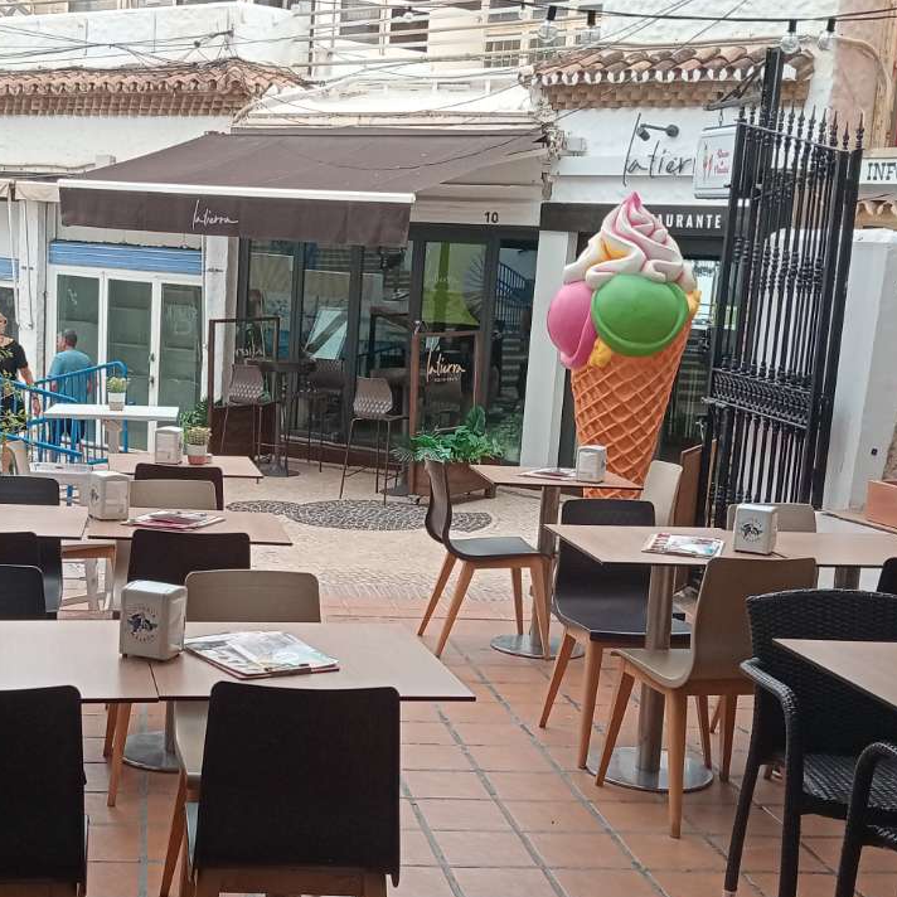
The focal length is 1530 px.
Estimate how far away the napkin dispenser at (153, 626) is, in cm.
308.5
